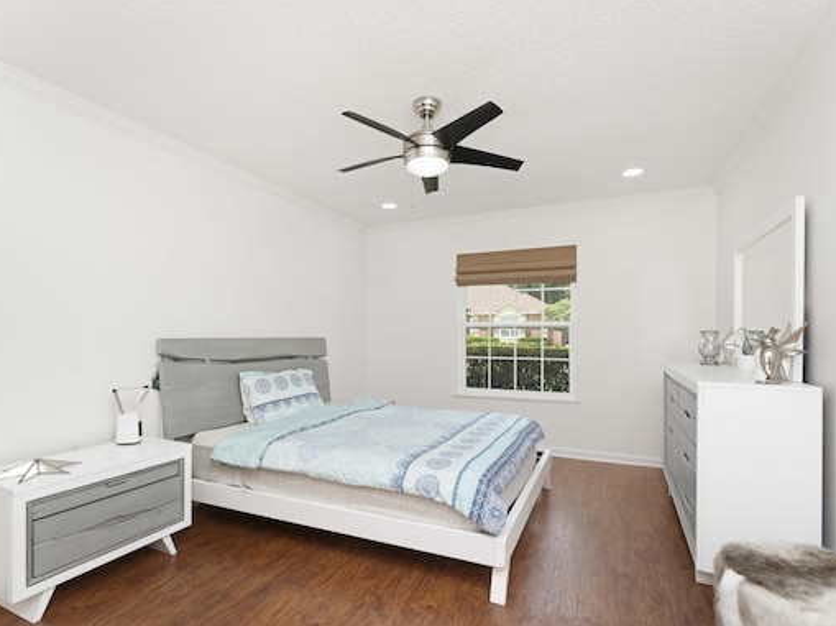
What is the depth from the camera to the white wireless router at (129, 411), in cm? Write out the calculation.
Edges: (131, 386), (134, 444)
True size across the view ≈ 34.2 cm
Size in pixels = √((134 − 131)² + (444 − 386)²) = 58 px
Focal length ≈ 440 px
Distance = focal length × true size / size in pixels = 440 × 34.2 / 58 = 259.4 cm
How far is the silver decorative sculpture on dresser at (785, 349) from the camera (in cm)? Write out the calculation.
Edges: (777, 327), (777, 383)
True size across the view ≈ 26.7 cm
Size in pixels = 383 − 327 = 56 px
Distance = focal length × true size / size in pixels = 440 × 26.7 / 56 = 209.8 cm
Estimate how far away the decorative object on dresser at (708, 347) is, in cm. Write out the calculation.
Edges: (709, 329), (709, 365)
True size across the view ≈ 26.0 cm
Size in pixels = 365 − 329 = 36 px
Distance = focal length × true size / size in pixels = 440 × 26.0 / 36 = 317.8 cm
